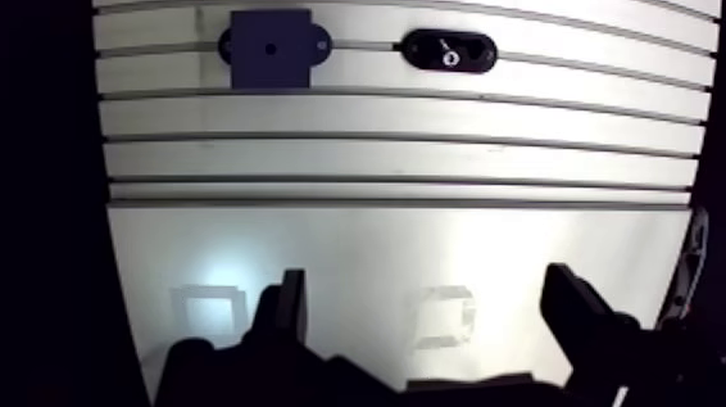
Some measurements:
Which object has the greater depth, the dark blue block at <249, 69> or the table at <402, 233>? the table
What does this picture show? A view past dark gripper fingers of a pale, grooved work surface holding a dark blue square block and a black oval piece.
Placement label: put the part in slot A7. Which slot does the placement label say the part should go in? Slot A7
whats closer to the camera the point at <541, 132> or the point at <716, 317> the point at <541, 132>
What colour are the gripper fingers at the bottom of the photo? Black
Depth estimate for the black oval holder at <425, 48>, please. [cm] about 50.0 centimeters
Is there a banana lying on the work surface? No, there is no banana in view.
